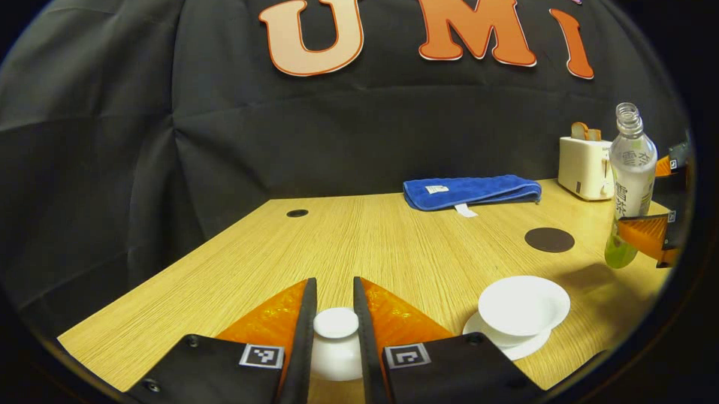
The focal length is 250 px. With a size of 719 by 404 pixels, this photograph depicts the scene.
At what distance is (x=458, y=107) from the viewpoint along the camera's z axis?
54.1cm

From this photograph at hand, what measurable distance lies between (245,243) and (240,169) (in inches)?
12.81

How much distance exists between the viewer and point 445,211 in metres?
0.522

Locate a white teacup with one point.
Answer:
(524,307)

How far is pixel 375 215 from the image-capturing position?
542 mm

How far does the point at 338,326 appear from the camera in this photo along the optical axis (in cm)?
10.2

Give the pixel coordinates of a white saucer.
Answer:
(511, 345)

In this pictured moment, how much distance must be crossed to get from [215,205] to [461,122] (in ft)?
2.515

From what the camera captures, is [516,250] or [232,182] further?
[232,182]

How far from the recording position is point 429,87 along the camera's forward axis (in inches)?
20.83

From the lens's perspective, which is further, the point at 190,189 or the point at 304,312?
the point at 190,189

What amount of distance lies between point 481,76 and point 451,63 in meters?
0.090

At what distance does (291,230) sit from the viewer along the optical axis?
1.582 ft

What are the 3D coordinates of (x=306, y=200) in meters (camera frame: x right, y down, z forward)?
(-0.152, -0.002, 0.676)

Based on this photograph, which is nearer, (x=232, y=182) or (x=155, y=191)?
(x=155, y=191)

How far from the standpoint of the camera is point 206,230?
0.669 metres

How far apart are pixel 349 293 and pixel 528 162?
0.611m

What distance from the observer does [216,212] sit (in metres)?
0.661

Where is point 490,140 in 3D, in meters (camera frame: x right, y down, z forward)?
(0.367, -0.180, 0.572)
